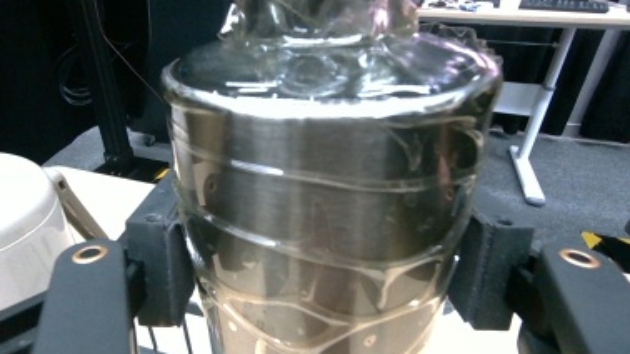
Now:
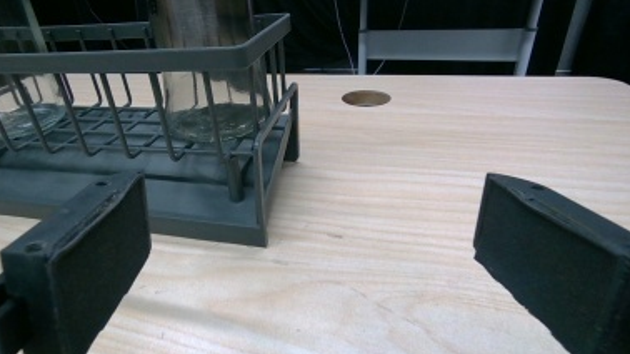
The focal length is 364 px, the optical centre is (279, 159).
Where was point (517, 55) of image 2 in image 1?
[532, 111]
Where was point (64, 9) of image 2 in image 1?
[76, 34]
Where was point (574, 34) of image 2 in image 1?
[587, 90]
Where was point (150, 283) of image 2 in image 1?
out of view
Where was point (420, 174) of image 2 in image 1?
out of view
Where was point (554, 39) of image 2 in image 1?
[567, 93]
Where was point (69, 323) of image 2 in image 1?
on the gripper
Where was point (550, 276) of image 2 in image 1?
on the gripper
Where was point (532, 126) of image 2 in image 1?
out of view
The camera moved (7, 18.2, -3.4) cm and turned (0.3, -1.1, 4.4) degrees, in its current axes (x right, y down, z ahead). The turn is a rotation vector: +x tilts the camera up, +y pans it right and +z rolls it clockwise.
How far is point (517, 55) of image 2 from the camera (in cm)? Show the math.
Same point in image 1: (532, 111)
Lens distortion: small
With the camera's turn undone = (532, 111) rotated by (-0.3, 1.1, -4.4) degrees = (538, 93)
Disparity in y = 93 - 55 = 38 px
Pixels from centre = 93 - 159 = -66 px
Depth = (focal length × move down - pixels from centre × move ahead) / disparity = (364 × 18.2 - (-66) × (-3.4)) / 38 = (6624.8 - 224.4) / 38 = 6400.4 / 38 = 168.4 cm
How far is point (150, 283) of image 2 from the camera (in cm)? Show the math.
Same point in image 1: out of view, so can't triangulate
Depth by eye ≈ 17.7 cm
